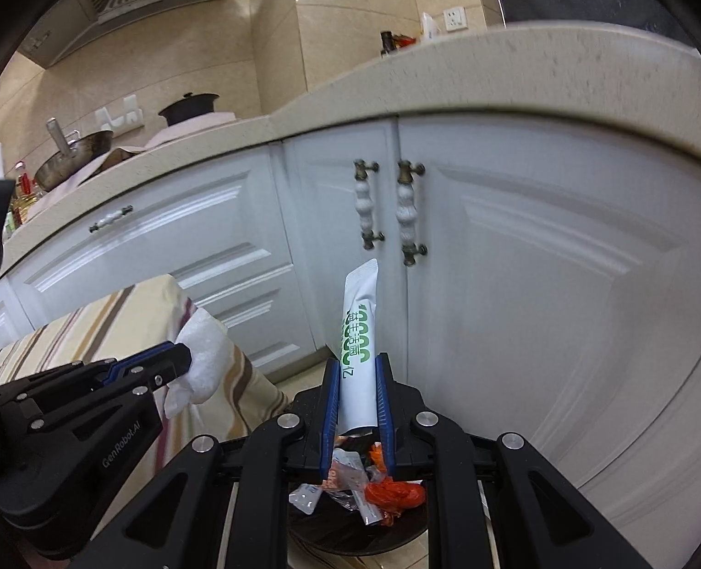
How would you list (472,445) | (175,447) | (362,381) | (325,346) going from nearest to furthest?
(472,445)
(362,381)
(175,447)
(325,346)

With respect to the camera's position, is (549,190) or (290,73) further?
(290,73)

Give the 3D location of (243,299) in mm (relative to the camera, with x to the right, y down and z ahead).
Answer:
(-279, 37, 701)

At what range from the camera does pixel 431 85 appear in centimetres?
17.8

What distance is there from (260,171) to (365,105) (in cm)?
40.6

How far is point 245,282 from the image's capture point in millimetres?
686

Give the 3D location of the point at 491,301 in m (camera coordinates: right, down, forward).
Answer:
(0.140, 0.016, 0.254)

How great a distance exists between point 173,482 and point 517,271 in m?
0.260

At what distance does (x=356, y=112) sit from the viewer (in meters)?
0.280

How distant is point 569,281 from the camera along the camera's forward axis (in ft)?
0.555

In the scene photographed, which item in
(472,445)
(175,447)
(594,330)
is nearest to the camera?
(472,445)

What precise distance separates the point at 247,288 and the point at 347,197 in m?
0.401

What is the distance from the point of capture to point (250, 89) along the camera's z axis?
923 millimetres

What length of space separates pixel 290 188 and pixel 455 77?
0.537 meters

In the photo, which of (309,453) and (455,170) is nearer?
(309,453)

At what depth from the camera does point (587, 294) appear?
157mm

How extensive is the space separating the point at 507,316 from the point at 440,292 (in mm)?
95

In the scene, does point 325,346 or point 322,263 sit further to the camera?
point 325,346

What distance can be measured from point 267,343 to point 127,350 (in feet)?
1.895

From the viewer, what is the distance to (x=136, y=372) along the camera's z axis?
3.82 inches

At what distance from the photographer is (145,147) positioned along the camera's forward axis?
476mm

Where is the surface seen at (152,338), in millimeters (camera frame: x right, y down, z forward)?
(-219, 57, 250)

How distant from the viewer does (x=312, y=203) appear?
564 mm
